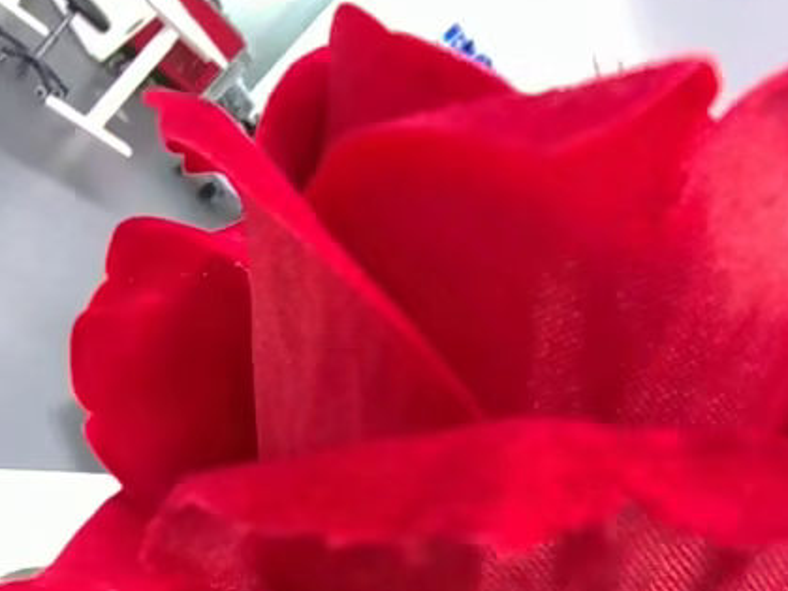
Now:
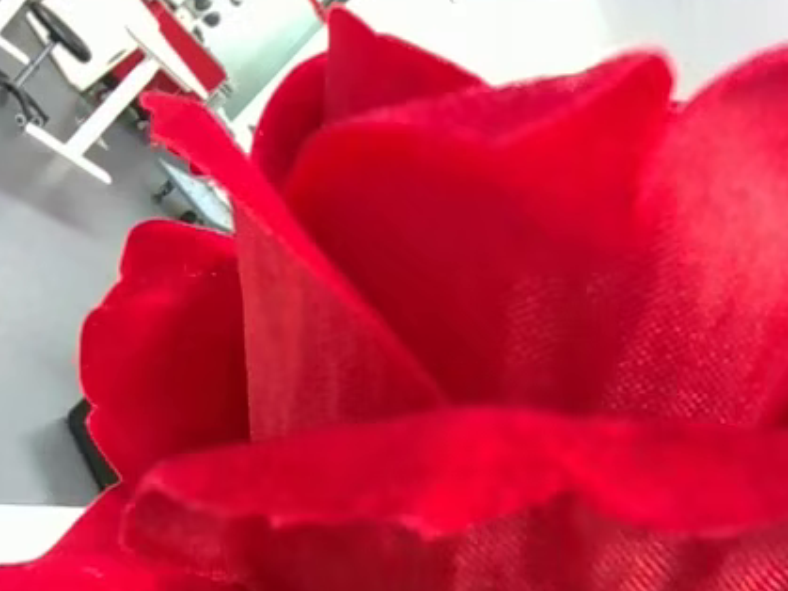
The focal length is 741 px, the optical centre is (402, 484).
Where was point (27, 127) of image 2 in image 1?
[47, 99]
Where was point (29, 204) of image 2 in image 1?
[51, 177]
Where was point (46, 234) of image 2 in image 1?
[69, 208]
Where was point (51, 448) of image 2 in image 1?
[79, 421]
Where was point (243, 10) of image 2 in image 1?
out of view
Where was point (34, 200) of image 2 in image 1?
[57, 174]
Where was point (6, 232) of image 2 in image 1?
[30, 206]
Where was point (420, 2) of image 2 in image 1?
out of view
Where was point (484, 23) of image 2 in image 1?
out of view
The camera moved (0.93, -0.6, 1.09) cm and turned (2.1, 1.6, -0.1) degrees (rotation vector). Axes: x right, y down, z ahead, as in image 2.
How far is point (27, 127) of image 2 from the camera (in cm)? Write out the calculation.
Same point in image 1: (47, 99)
Lens distortion: small
Without the rotation = (47, 99) rotated by (-2.1, -1.6, 0.1) degrees = (29, 127)
Disparity in x = 29 - 27 = 2 px, too small to triangulate
Depth ≈ 394.4 cm
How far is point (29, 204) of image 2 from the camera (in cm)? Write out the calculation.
Same point in image 1: (51, 177)
Lens distortion: small
Without the rotation = (51, 177) rotated by (-2.1, -1.6, 0.1) degrees = (31, 204)
Disparity in x = 31 - 29 = 2 px, too small to triangulate
Depth ≈ 336.4 cm
